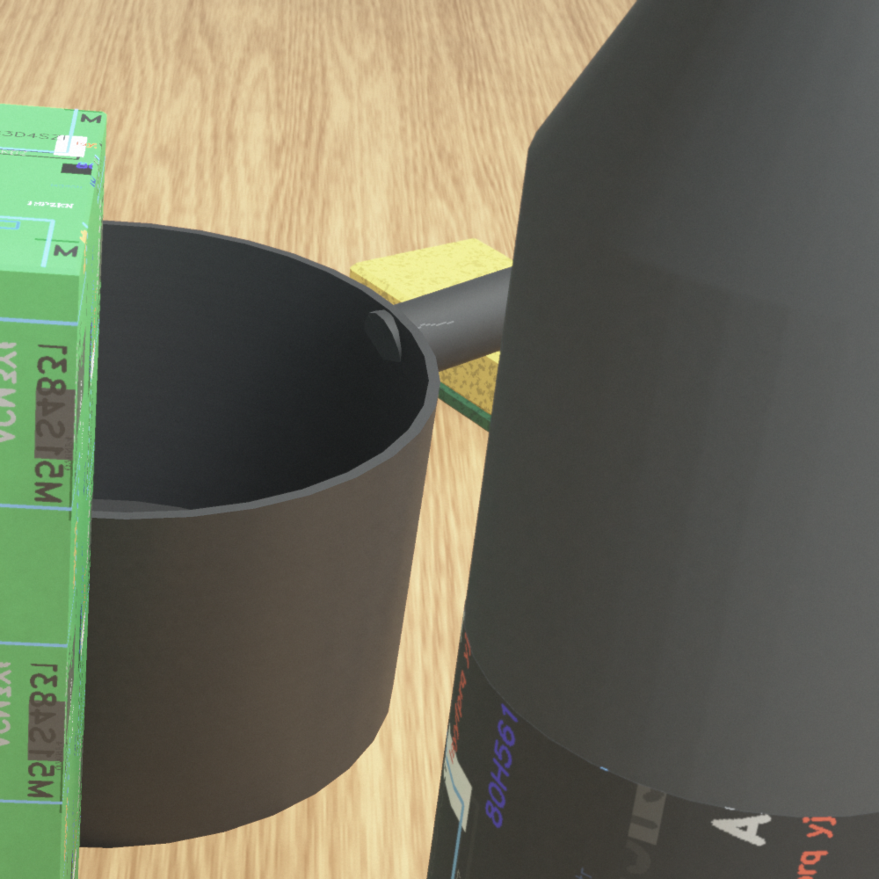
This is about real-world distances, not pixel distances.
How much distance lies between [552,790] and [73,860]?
6.78 inches

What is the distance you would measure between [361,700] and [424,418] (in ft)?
0.251

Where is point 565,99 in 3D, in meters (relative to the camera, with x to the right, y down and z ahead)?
(0.018, -0.048, 0.297)

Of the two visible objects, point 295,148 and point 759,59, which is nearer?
point 759,59

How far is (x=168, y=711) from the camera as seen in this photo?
1.620ft

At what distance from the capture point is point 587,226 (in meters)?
0.276

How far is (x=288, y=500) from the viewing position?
18.86 inches

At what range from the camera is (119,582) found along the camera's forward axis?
47.2cm

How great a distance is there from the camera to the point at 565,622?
11.73 inches

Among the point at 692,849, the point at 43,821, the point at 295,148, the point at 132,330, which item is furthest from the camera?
the point at 295,148

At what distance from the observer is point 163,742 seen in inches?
19.61

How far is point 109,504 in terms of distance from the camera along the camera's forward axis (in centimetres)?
64.6

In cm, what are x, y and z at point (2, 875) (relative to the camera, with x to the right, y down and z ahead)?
(-8.1, 8.1, 38.6)

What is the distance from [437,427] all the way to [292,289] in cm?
13.2

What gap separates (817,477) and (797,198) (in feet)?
0.120

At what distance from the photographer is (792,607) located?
28.1 centimetres

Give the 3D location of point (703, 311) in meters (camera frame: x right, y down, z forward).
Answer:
(0.034, -0.016, 0.267)

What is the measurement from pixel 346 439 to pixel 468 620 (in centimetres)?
28.2

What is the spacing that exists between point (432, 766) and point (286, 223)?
14.42 inches

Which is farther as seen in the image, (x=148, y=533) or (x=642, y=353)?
(x=148, y=533)

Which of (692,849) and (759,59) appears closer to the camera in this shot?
(759,59)

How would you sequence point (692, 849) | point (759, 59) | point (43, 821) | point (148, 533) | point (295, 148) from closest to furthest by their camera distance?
point (759, 59) → point (692, 849) → point (43, 821) → point (148, 533) → point (295, 148)

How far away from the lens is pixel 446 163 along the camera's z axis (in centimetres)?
95.3
